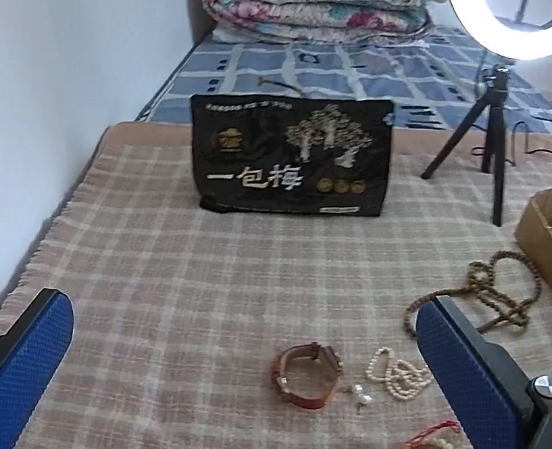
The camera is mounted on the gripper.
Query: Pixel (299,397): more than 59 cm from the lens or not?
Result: no
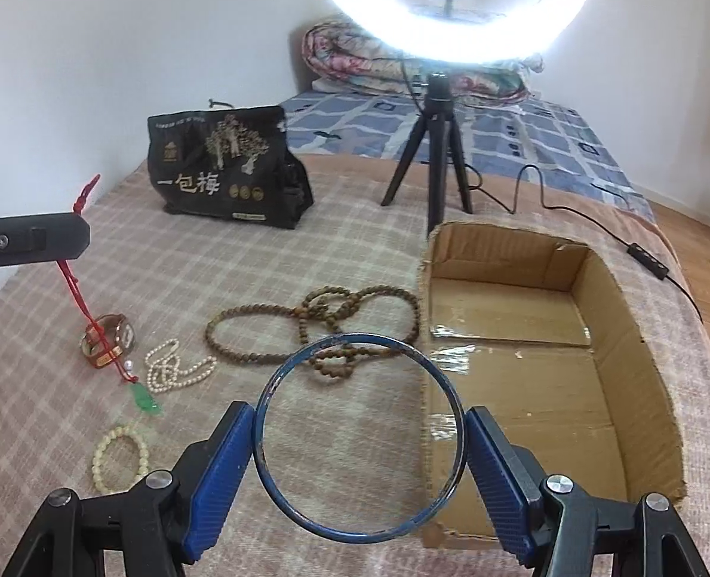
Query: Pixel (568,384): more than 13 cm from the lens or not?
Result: yes
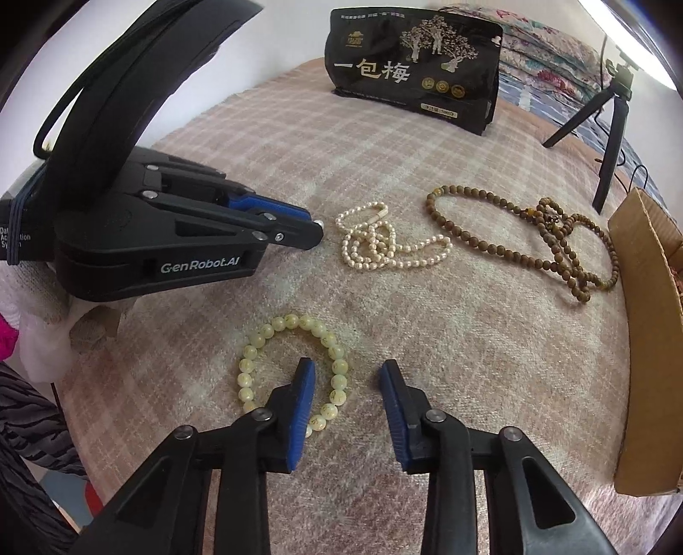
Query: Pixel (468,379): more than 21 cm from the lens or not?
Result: no
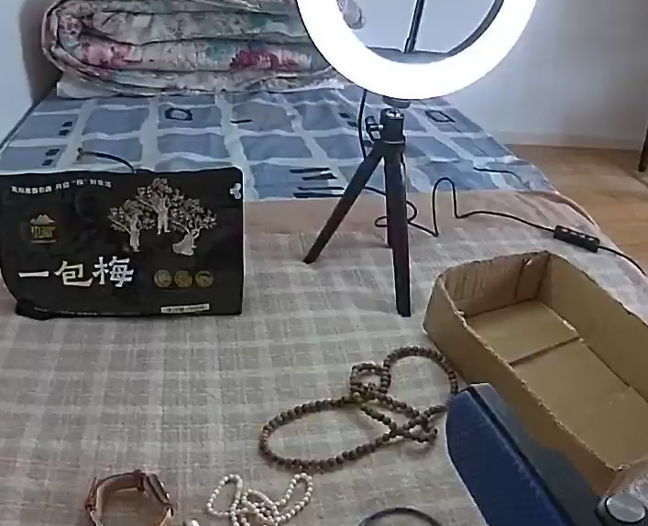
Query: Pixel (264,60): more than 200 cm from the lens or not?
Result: no
